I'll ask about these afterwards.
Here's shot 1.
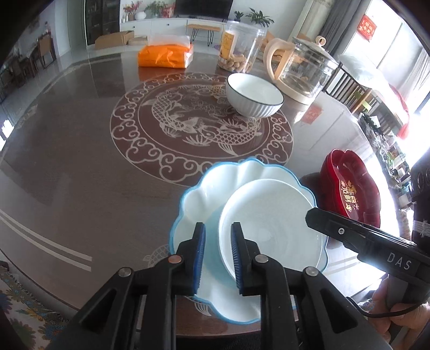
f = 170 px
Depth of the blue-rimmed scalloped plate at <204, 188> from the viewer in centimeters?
16.5cm
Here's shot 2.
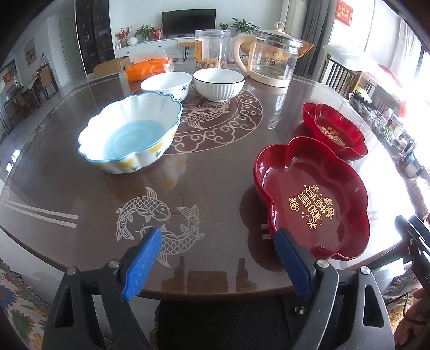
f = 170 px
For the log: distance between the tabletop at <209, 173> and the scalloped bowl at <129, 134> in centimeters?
16.2cm
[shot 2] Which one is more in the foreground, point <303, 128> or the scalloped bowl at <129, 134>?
the scalloped bowl at <129, 134>
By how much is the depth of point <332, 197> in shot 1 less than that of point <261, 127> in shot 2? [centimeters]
8.6cm
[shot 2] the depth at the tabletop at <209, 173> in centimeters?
22.7cm
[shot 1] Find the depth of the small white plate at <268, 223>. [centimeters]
17.4cm
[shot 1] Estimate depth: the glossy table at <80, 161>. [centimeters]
19.2cm
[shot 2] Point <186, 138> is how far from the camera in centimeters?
26.3cm
